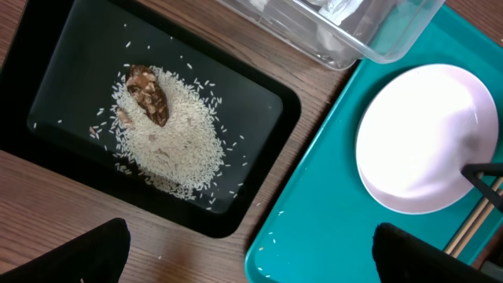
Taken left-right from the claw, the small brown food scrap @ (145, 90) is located 0.108 metres left.
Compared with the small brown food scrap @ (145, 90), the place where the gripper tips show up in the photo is lower.
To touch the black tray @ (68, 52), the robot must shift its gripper 0.192 metres left, 0.040 metres up and 0.208 metres forward.
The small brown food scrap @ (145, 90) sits 0.260 metres from the camera.
